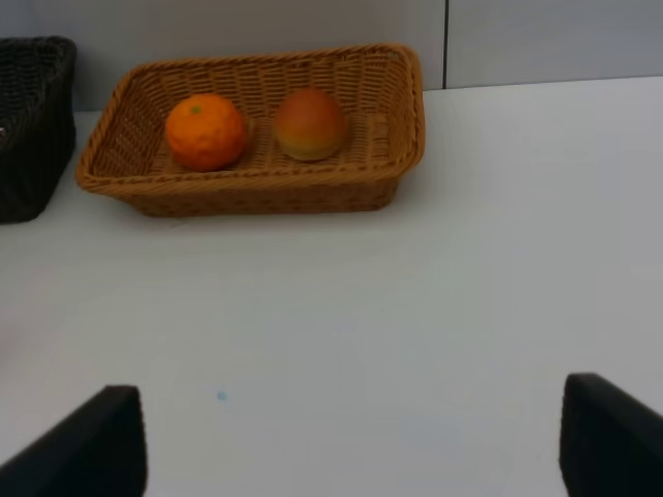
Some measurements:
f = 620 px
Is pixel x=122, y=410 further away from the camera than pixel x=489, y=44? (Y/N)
N.
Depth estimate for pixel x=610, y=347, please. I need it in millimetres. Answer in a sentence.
The distance from the camera to pixel x=610, y=347 is 436 millimeters.
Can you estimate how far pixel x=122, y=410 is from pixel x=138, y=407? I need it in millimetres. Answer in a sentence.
The distance of pixel x=138, y=407 from pixel x=122, y=410 is about 9 millimeters.
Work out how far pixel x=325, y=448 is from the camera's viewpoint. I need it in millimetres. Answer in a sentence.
The camera's distance to pixel x=325, y=448 comes out to 405 millimeters.
